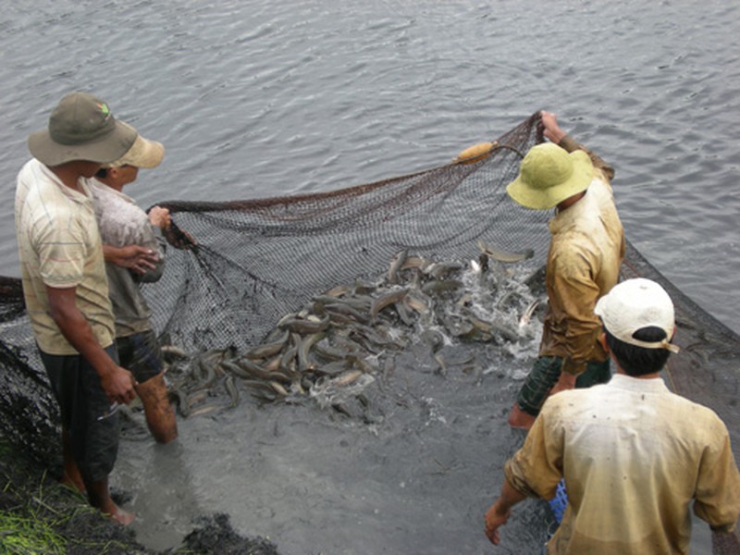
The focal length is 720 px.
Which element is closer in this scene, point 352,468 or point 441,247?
point 352,468

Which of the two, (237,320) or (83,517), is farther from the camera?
(237,320)

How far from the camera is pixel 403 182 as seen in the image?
6426mm

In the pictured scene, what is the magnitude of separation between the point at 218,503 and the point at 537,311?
3.51 m

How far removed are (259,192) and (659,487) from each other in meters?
7.88

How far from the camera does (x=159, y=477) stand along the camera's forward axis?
17.8 ft

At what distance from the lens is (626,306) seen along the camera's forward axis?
9.20 feet

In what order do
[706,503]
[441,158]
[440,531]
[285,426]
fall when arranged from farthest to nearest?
[441,158], [285,426], [440,531], [706,503]

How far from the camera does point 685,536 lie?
2973 millimetres

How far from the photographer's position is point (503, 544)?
481cm

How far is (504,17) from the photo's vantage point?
536 inches

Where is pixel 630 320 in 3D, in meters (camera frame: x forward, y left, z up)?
(2.79, -1.01, -0.17)

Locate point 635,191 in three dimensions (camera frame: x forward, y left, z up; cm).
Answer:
(937, -344, 112)

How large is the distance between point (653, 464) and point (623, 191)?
7200 mm

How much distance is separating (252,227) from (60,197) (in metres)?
2.51

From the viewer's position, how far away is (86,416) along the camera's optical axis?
429cm

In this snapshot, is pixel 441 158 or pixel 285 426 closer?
pixel 285 426

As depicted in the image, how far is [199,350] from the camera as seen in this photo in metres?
6.67

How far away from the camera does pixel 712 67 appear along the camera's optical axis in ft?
37.7

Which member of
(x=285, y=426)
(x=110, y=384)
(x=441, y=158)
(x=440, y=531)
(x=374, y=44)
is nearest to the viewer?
(x=110, y=384)

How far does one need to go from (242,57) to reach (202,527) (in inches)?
402

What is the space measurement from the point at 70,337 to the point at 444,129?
8.00 metres

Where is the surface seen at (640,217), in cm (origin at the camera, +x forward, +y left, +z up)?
(891, -334, 74)
